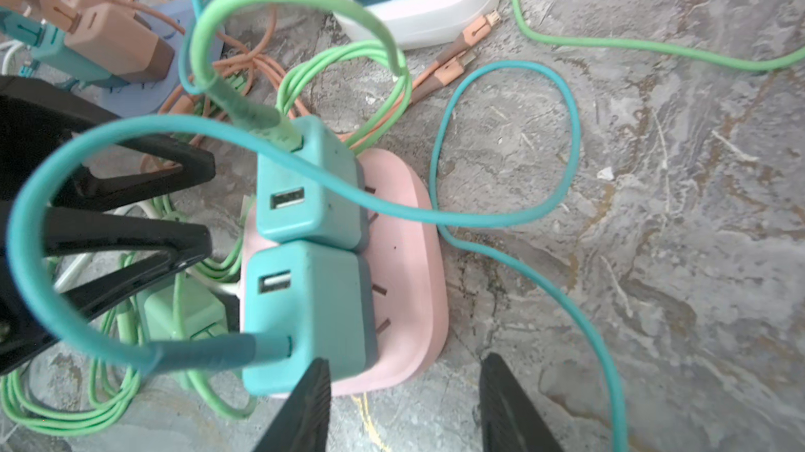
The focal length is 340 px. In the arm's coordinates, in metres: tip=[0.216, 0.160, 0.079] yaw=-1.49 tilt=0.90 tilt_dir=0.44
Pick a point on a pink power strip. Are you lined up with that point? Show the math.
Pink power strip: pixel (405, 260)
Spot straight below the gripper: (439, 359)
Gap right in the image: about -0.010 m
Gap up in the image: about 0.035 m
Image right, in the arm's axes = (cos(yaw), sin(yaw)) = (cos(-1.49), sin(-1.49)) = (0.081, -0.997)
Image up, in the arm's axes = (-sin(yaw), cos(yaw)) = (0.997, 0.081)
Move = gap right * image right + gap up * image up = -0.010 * (0.081, -0.997) + 0.035 * (0.997, 0.081) = (0.034, 0.013) m
Goal = tip + move = (0.216, 0.160) + (0.034, 0.013) = (0.250, 0.173) m
Distance to move = sqrt(0.034^2 + 0.013^2) = 0.036 m
Lined up (within 0.02 m)? 0.036 >= 0.02, so no
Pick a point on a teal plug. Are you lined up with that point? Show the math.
Teal plug: pixel (309, 283)
Spot straight below the gripper: (439, 359)
Gap right in the image: about -0.024 m
Gap up in the image: about 0.024 m
Image right, in the arm's axes = (cos(yaw), sin(yaw)) = (cos(-1.49), sin(-1.49)) = (0.081, -0.997)
Image up, in the arm's axes = (-sin(yaw), cos(yaw)) = (0.997, 0.081)
Move = gap right * image right + gap up * image up = -0.024 * (0.081, -0.997) + 0.024 * (0.997, 0.081) = (0.022, 0.026) m
Goal = tip + move = (0.216, 0.160) + (0.022, 0.026) = (0.238, 0.186) m
Distance to move = sqrt(0.022^2 + 0.026^2) = 0.034 m
Lined up (within 0.02 m)? 0.034 >= 0.02, so no
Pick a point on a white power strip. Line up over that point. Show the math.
White power strip: pixel (425, 18)
Spot straight below the gripper: (439, 359)
Gap right in the image: about 0.001 m
Gap up in the image: about 0.152 m
Image right, in the arm's axes = (cos(yaw), sin(yaw)) = (cos(-1.49), sin(-1.49)) = (0.081, -0.997)
Image up, in the arm's axes = (-sin(yaw), cos(yaw)) = (0.997, 0.081)
Move = gap right * image right + gap up * image up = 0.001 * (0.081, -0.997) + 0.152 * (0.997, 0.081) = (0.152, 0.011) m
Goal = tip + move = (0.216, 0.160) + (0.152, 0.011) = (0.368, 0.171) m
Distance to move = sqrt(0.152^2 + 0.011^2) = 0.152 m
Already lined up (within 0.02 m)? 0.152 >= 0.02, so no
